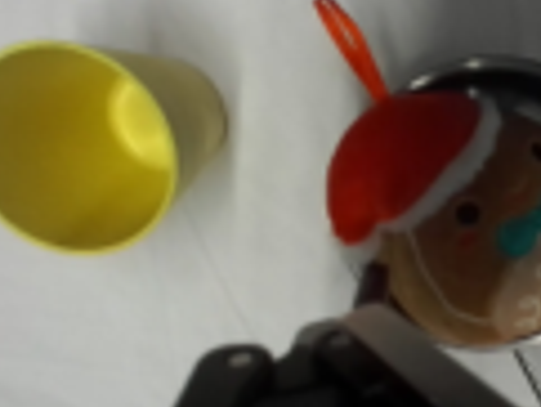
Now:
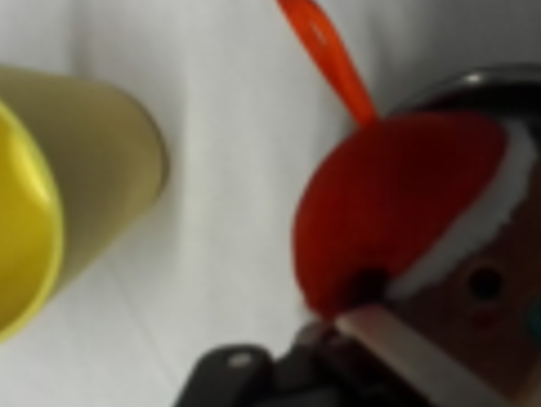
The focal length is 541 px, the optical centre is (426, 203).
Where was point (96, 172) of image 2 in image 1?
[190, 130]
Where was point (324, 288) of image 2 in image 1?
[353, 213]
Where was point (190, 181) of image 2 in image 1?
[243, 138]
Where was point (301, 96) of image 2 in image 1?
[331, 73]
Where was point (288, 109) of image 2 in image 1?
[320, 84]
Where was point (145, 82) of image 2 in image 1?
[210, 61]
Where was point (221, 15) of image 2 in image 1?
[270, 10]
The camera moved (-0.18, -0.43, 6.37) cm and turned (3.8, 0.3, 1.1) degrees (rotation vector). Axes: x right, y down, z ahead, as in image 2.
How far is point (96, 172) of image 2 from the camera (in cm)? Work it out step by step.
Match in image 1: (190, 130)
Lens distortion: small
Corrected for the turn = (190, 130) rotated by (-3.8, -0.3, -1.1) degrees = (187, 171)
Parallax in x = 187 - 96 = 91 px
Pixels from centre = 187 - 426 = -239 px
Depth = (focal length × move right - pixels from centre × move ahead) / parallax = (541 × (-0.18) - (-239) × 6.37) / 91 = (-97.38 - (-1522.43)) / 91 = 1425.05 / 91 = 15.7 cm
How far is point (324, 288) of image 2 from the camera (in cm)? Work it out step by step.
Match in image 1: (353, 213)
Lens distortion: small
Corrected for the turn = (353, 213) rotated by (-3.8, -0.3, -1.1) degrees = (350, 250)
Parallax in y = 250 - 288 = -38 px
Pixels from centre = 250 - 203 = 47 px
Depth = (focal length × move down - pixels from centre × move ahead) / parallax = (541 × (-0.43) - 47 × 6.37) / (-38) = (-232.63 - 299.39) / (-38) = -532.02 / (-38) = 14.0 cm
